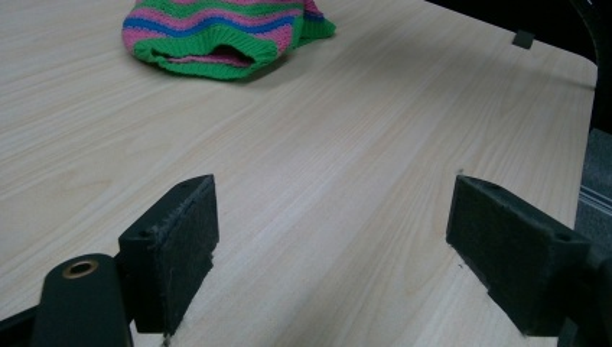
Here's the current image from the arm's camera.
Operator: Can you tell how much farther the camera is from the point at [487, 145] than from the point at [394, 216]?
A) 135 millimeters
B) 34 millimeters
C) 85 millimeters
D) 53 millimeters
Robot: D)
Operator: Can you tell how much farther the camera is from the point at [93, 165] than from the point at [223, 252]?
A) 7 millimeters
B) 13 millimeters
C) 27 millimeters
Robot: C)
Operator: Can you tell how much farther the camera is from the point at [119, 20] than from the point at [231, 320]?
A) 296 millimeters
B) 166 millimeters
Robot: B)
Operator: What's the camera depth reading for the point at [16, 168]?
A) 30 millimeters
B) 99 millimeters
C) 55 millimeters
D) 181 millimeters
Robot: D)
